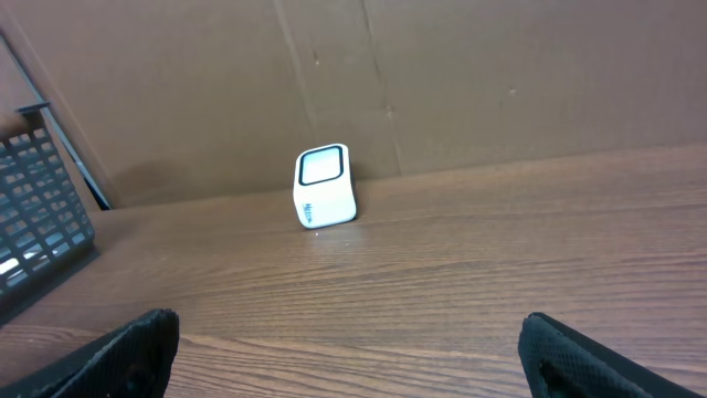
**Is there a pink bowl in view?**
nope

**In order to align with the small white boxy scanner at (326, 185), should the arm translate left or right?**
left

